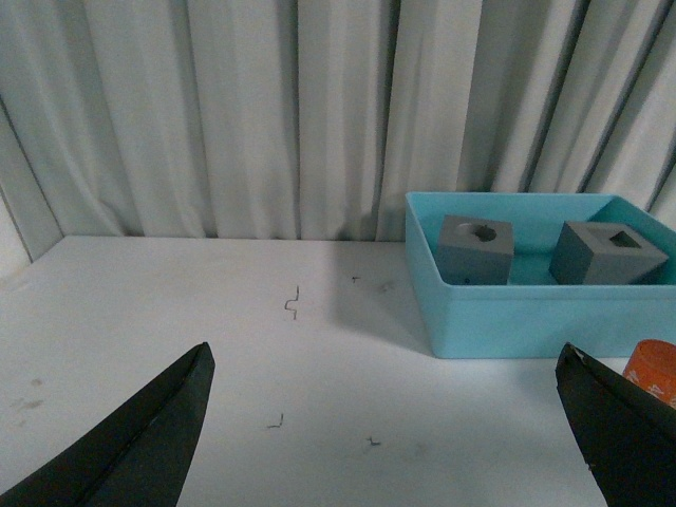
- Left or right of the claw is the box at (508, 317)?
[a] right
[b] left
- [a] right
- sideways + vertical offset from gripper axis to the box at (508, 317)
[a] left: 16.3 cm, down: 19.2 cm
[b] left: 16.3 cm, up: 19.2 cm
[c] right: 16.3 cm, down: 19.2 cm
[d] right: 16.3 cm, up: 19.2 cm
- [c] right: 16.3 cm, down: 19.2 cm
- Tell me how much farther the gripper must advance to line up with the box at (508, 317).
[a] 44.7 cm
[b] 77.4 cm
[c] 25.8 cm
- [c] 25.8 cm
